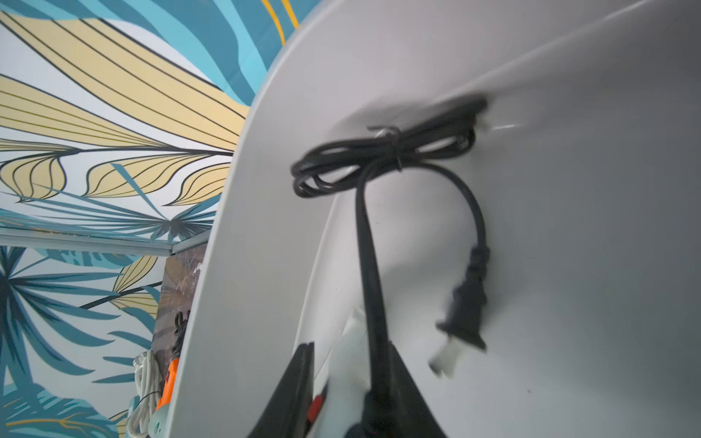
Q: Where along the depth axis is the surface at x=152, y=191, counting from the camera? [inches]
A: 12.7
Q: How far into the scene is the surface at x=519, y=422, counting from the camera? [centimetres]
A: 10.3
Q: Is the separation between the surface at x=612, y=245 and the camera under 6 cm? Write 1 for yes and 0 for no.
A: 0
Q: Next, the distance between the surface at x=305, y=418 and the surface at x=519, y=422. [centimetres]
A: 9.1
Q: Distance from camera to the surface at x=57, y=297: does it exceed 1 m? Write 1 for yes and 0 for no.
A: 0
